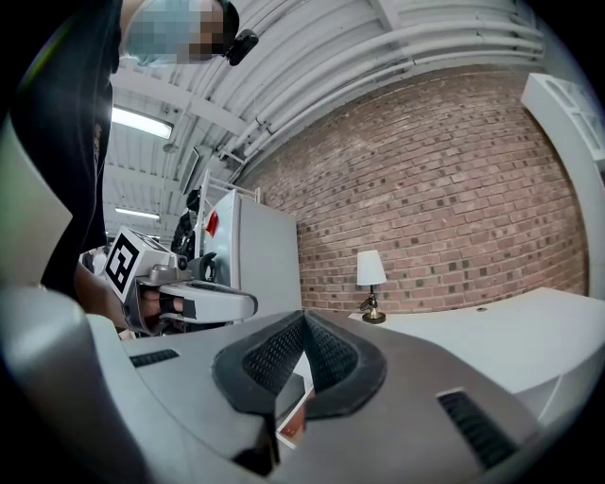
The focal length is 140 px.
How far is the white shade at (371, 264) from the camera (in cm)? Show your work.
Real span: about 17.9 cm
Edge pixels: (371, 250), (371, 285)
Span in the image = 285 - 250 = 35 px
Distance from the camera = focal length * real span / span in the image = 140 * 17.9 / 35 = 71.6 cm
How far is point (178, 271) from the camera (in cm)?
14.8
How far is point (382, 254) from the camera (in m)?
0.807
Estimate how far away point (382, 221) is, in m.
0.828
